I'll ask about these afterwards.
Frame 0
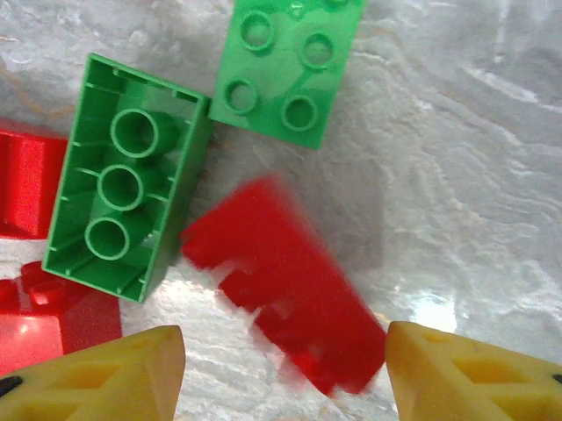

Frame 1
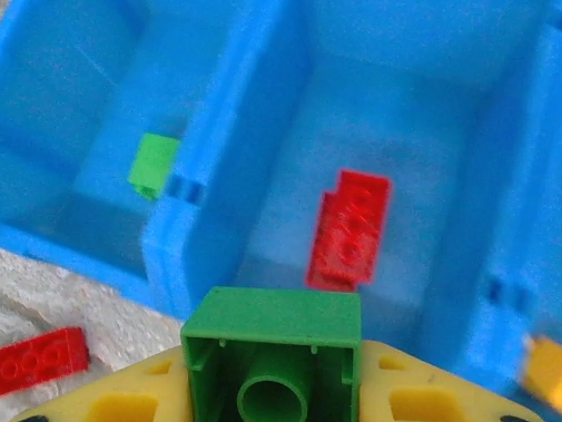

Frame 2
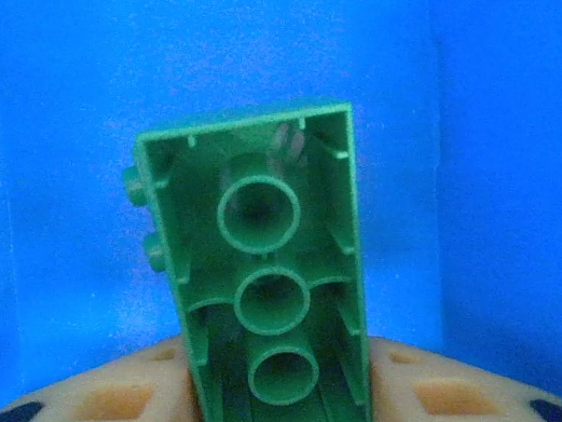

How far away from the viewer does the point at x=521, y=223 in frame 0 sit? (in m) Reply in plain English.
The photo places the point at x=521, y=223 in frame 0 at a depth of 0.115 m.

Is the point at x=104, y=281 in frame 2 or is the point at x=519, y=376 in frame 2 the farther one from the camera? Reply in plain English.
Comparing the point at x=519, y=376 in frame 2 and the point at x=104, y=281 in frame 2, the more distant object is the point at x=104, y=281 in frame 2.

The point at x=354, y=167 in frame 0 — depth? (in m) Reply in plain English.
The distance from the camera to the point at x=354, y=167 in frame 0 is 0.113 m.

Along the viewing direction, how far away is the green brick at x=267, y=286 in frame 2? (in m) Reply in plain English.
Relative to the camera, the green brick at x=267, y=286 in frame 2 sits at a depth of 0.088 m.

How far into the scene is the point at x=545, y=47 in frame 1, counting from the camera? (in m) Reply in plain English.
The point at x=545, y=47 in frame 1 has a depth from the camera of 0.208 m.

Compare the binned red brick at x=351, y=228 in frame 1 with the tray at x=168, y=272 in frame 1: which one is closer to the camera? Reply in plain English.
Of the binned red brick at x=351, y=228 in frame 1 and the tray at x=168, y=272 in frame 1, the lower depth value goes to the tray.

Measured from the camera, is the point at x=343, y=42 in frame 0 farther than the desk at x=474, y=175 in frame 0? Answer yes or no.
no

